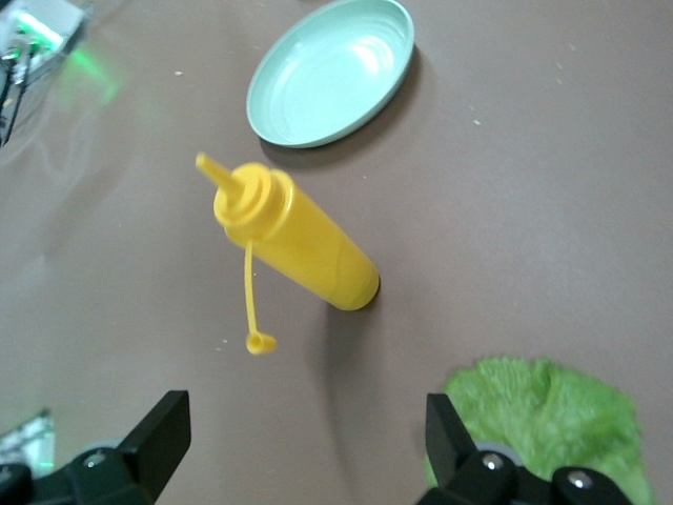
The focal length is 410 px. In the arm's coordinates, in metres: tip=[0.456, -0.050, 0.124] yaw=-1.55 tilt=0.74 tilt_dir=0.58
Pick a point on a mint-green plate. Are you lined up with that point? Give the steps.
Mint-green plate: pixel (338, 67)
Where the gripper would land, going straight down: (411, 428)
Error right in the image ≈ -0.042 m
Error up in the image ≈ 0.372 m
Image right, in the arm's axes = (cos(yaw), sin(yaw)) = (cos(-1.55), sin(-1.55)) = (0.021, -1.000)
Image up, in the arm's axes = (-sin(yaw), cos(yaw)) = (1.000, 0.021)
Move = error right * image right + error up * image up = -0.042 * (0.021, -1.000) + 0.372 * (1.000, 0.021) = (0.371, 0.050) m
New position = tip + move = (0.456, -0.050) + (0.371, 0.050) = (0.827, 0.000) m
Distance to move = sqrt(0.371^2 + 0.050^2) = 0.374 m
Lined up (within 0.02 m)? 0.374 >= 0.02, so no
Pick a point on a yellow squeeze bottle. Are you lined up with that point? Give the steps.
Yellow squeeze bottle: pixel (267, 216)
Where the gripper would land, going straight down: (411, 428)
Error right in the image ≈ -0.024 m
Error up in the image ≈ 0.093 m
Image right, in the arm's axes = (cos(yaw), sin(yaw)) = (cos(-1.55), sin(-1.55)) = (0.021, -1.000)
Image up, in the arm's axes = (-sin(yaw), cos(yaw)) = (1.000, 0.021)
Move = error right * image right + error up * image up = -0.024 * (0.021, -1.000) + 0.093 * (1.000, 0.021) = (0.092, 0.026) m
New position = tip + move = (0.456, -0.050) + (0.092, 0.026) = (0.548, -0.024) m
Distance to move = sqrt(0.092^2 + 0.026^2) = 0.096 m
Lined up (within 0.02 m)? 0.096 >= 0.02, so no
